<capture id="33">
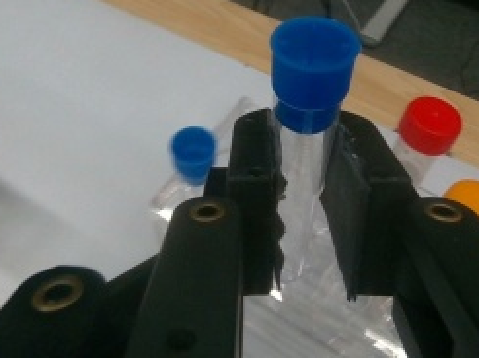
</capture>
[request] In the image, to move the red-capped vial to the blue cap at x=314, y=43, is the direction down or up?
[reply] Up.
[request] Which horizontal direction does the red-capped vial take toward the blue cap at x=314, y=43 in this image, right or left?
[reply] Left.
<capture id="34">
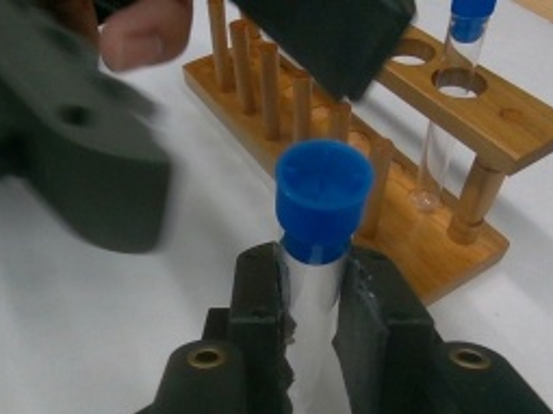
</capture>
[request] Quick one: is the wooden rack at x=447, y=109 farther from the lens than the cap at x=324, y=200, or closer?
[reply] Farther.
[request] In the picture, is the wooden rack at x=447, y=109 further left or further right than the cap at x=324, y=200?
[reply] Right.
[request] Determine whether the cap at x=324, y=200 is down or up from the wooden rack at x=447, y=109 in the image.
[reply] Down.
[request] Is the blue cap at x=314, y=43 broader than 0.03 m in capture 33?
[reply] Nope.
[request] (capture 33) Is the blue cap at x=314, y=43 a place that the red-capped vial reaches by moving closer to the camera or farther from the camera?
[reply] Closer.
